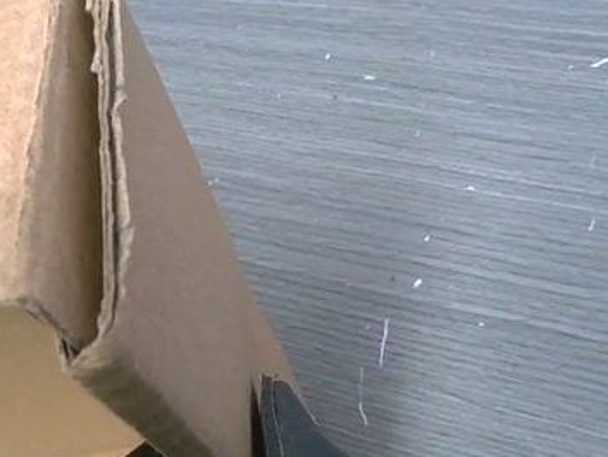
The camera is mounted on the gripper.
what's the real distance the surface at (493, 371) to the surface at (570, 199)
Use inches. Best guess: 2.7 in.
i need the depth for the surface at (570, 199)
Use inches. Around 9.8 in.
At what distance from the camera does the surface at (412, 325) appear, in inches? Roughly 9.5 in from the viewpoint.
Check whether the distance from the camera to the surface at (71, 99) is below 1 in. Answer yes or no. no
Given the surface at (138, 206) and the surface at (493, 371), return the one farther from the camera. The surface at (493, 371), by depth.
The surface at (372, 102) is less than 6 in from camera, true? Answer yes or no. no
